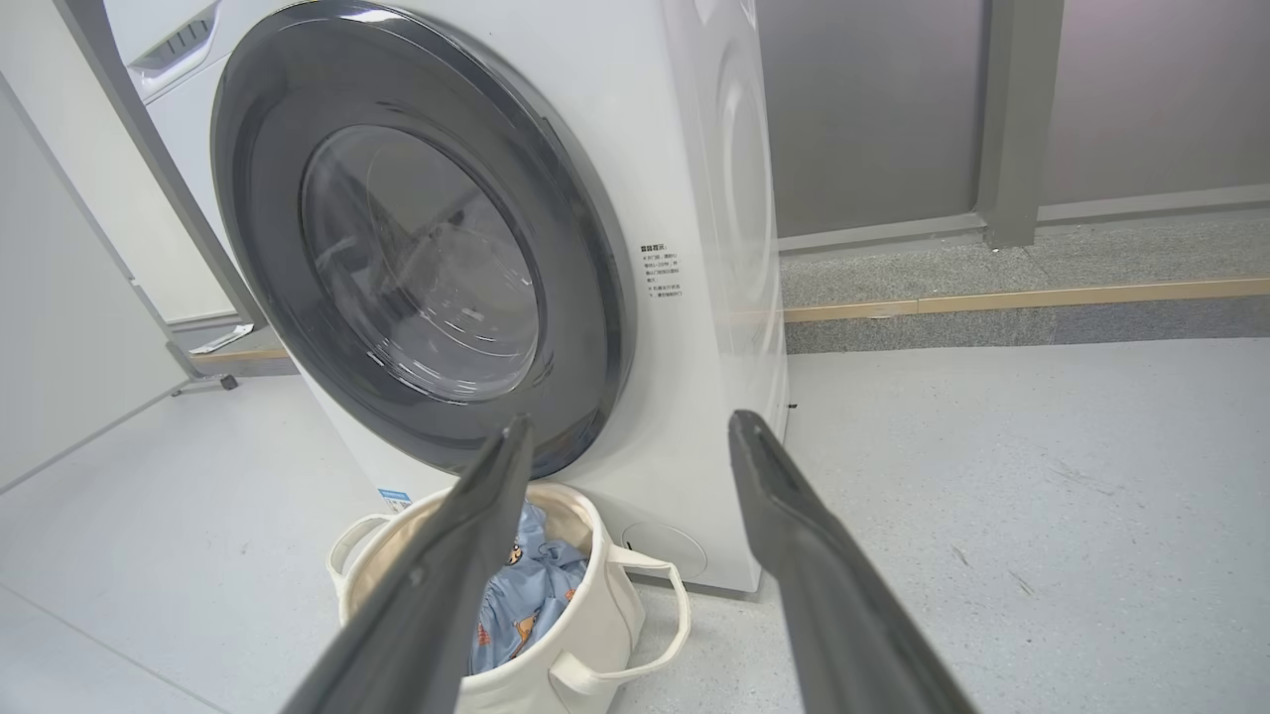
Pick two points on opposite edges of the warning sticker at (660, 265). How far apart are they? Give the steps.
Physical span ≈ 4.7 cm
Endpoints: (658, 243), (665, 297)
Span in pixels = √((665 - 658)² + (297 - 243)²) = 54 px
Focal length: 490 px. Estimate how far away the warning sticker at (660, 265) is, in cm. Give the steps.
Depth = focal length × physical span / span in pixels = 490 × 4.7 / 54 = 42.6 cm
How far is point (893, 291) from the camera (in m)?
1.027
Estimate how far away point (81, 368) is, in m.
1.638
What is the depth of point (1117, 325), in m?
0.863
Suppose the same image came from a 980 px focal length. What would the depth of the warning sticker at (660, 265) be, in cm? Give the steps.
Depth = focal length × physical span / span in pixels = 980 × 4.7 / 54 = 85.3 cm
